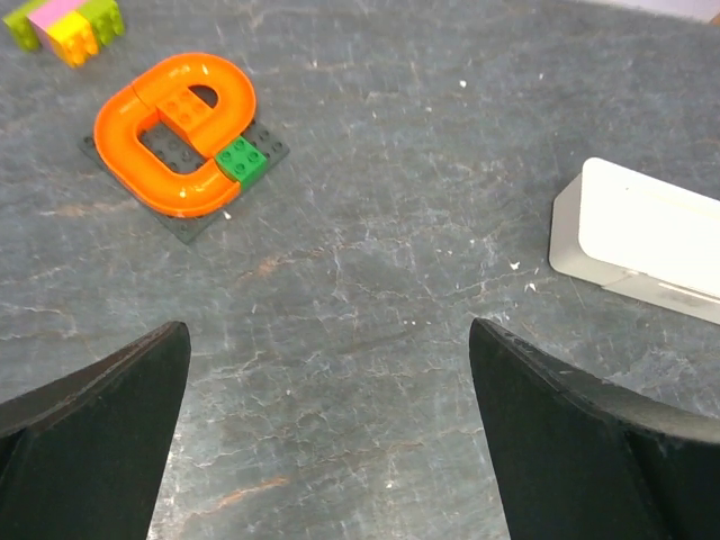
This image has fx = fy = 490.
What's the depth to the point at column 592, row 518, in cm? 8 cm
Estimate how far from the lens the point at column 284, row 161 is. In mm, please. 443 mm
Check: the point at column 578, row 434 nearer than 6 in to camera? Yes
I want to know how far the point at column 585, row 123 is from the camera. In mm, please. 543 mm
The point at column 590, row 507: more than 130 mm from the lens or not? No
